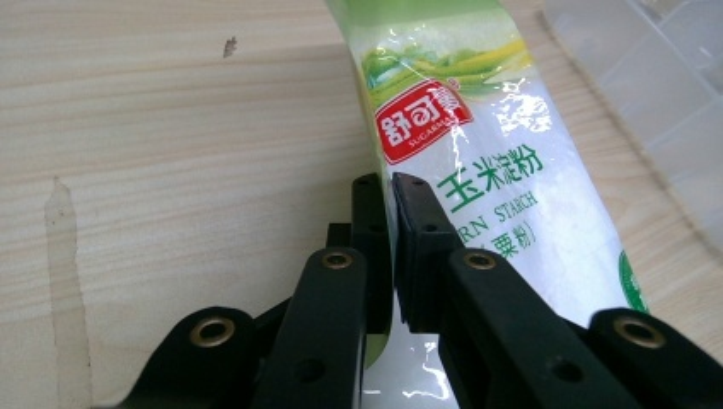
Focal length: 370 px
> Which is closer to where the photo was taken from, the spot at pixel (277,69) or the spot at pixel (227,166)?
spot at pixel (227,166)
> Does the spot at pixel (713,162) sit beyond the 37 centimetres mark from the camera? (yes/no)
no
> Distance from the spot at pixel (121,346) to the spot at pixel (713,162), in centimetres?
28.2
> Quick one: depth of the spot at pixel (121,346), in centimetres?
12.9
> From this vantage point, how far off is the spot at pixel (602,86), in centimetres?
23.6
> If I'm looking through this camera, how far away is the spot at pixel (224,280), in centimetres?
14.6
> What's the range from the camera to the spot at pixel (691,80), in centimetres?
18.7
